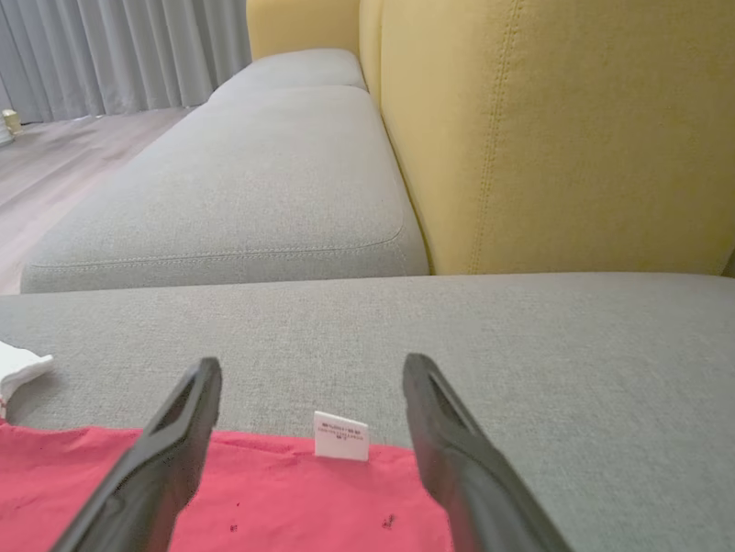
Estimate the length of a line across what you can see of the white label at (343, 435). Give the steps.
Physical span ≈ 2.7 cm
Edges: (314, 433), (369, 438)
Span in pixels = √((369 − 314)² + (438 − 433)²) = 55 px
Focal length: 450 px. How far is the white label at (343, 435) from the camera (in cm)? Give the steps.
Distance from the camera = focal length × physical span / span in pixels = 450 × 2.7 / 55 = 22.1 cm
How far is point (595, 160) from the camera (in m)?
0.417
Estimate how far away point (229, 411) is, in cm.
27.0
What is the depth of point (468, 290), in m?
0.380
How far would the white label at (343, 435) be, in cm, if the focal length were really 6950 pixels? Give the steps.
Distance from the camera = focal length × physical span / span in pixels = 6950 × 2.7 / 55 = 341.2 cm
